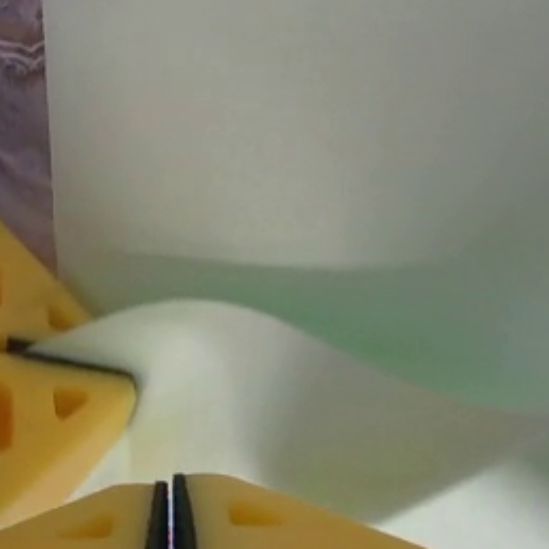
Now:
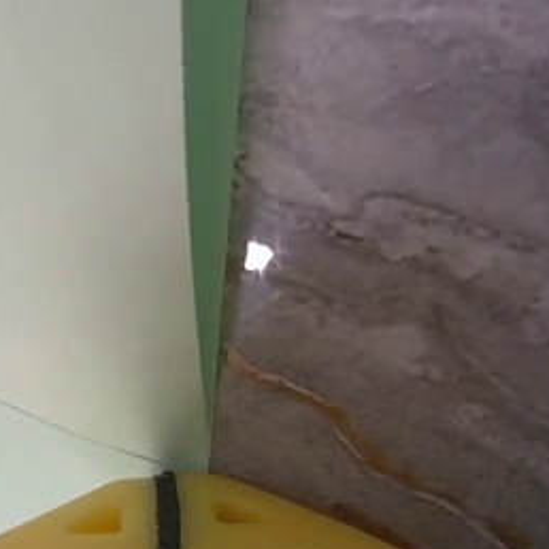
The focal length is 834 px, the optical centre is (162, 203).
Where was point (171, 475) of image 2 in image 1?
on the gripper
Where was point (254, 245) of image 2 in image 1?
moved
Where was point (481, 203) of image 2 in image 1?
out of view
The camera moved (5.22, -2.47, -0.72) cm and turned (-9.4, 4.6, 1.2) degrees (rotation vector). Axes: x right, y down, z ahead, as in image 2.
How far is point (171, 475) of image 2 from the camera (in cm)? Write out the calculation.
In image 1: it moves with the camera, so can't triangulate
Depth by eye ~ 9.0 cm
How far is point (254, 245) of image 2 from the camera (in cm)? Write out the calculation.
In image 1: it moved, so can't triangulate
Depth by eye ~ 7.6 cm
